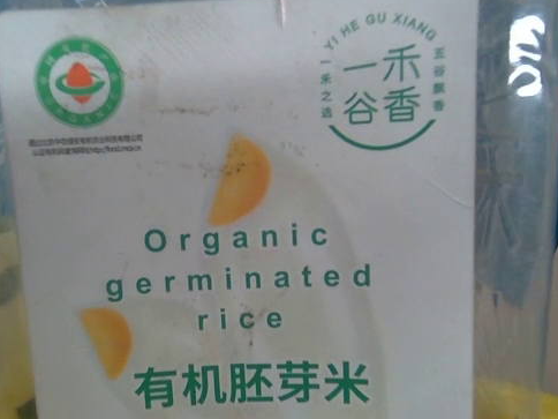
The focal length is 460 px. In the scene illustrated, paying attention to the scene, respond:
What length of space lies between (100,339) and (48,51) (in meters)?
0.037

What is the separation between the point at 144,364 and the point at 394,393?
0.032m

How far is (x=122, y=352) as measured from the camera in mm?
57

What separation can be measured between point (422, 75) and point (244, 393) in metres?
0.046

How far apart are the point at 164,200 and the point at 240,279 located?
0.046ft

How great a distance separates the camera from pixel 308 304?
0.058 meters

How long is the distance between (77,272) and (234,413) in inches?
1.07

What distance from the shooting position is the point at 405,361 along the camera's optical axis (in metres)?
0.058

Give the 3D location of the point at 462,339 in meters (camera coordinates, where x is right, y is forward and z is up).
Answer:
(0.023, 0.057, -0.016)

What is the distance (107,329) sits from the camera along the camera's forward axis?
0.185 ft

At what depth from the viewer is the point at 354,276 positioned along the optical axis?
58 millimetres

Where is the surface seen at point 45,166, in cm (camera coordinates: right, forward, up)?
(-3.0, 5.7, 0.5)

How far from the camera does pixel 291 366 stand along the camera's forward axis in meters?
0.057

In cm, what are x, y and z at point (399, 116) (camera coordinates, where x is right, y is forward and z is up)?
(1.5, 5.9, 1.2)

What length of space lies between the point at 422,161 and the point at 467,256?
13mm

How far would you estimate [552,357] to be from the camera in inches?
24.96

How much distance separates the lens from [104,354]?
2.22 inches

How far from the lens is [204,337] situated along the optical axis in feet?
0.189
